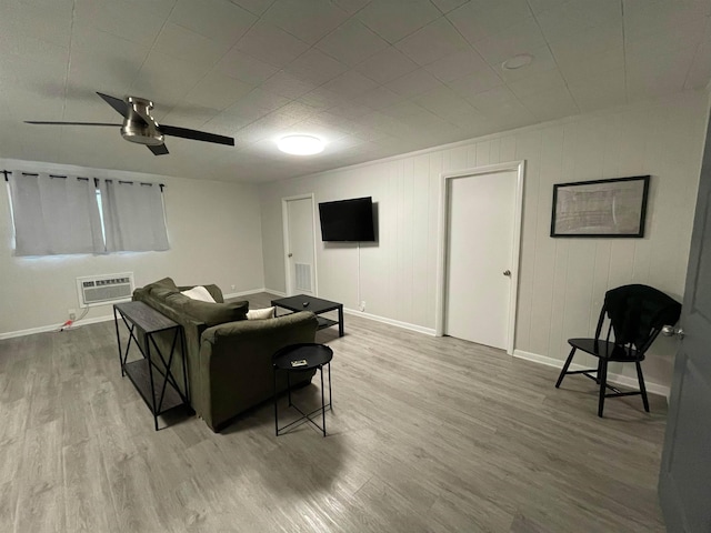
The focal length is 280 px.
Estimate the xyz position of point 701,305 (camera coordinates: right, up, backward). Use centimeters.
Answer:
(141, -16, -115)

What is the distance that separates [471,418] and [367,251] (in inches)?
109

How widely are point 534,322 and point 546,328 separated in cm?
11

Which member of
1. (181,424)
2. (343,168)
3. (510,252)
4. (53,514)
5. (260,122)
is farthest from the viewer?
(343,168)

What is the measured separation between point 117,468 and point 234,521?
35.8 inches

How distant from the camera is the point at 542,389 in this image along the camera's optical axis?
2.50 meters

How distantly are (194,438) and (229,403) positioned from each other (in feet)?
0.98

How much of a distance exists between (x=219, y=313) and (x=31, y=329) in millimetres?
4162

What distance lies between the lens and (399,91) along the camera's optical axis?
206 cm

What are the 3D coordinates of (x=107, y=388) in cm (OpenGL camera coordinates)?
(-227, -111, -260)

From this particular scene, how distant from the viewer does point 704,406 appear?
1.05 metres

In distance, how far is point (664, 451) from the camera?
1.43 m

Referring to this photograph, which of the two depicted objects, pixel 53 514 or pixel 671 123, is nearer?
pixel 53 514

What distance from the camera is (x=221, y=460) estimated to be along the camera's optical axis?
1776 millimetres

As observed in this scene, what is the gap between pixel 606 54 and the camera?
1638mm

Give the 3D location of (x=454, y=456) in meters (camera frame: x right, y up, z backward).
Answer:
(0.63, -1.20, -1.79)

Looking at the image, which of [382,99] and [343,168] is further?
[343,168]

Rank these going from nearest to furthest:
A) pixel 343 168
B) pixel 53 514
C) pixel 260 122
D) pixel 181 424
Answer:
pixel 53 514, pixel 181 424, pixel 260 122, pixel 343 168

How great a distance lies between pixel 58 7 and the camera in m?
1.24

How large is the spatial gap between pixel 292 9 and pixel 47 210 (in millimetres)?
4885

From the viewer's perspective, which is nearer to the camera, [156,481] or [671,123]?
[156,481]

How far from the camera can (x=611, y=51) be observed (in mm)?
1604

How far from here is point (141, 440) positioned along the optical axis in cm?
195
